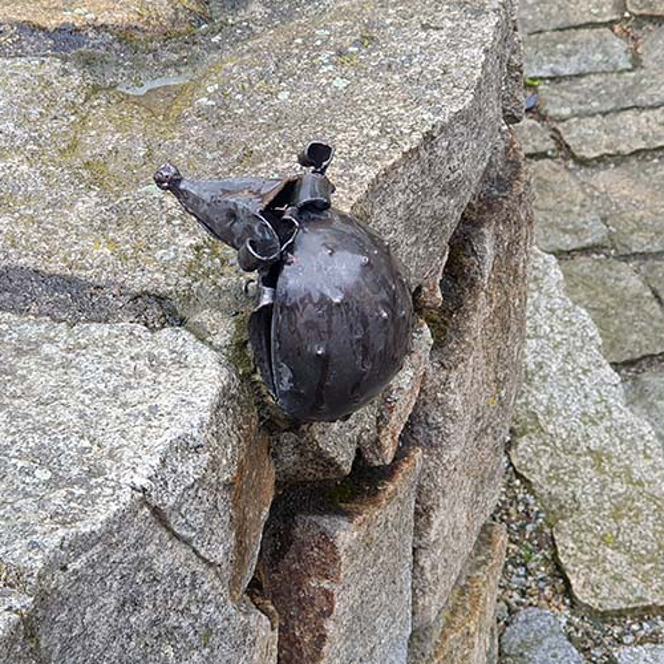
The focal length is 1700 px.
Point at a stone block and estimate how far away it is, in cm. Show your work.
Pixel: (470, 383)
Edges: (426, 626), (510, 144)
Span in the image = √((510 - 426)² + (626 - 144)²) = 489 px
Actual span ≈ 45.0 cm
Depth = focal length · actual span / span in the image = 1700 · 45.0 / 489 = 156.4 cm
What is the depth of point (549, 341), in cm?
207.8
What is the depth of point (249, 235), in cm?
114.0
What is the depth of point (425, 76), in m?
1.384
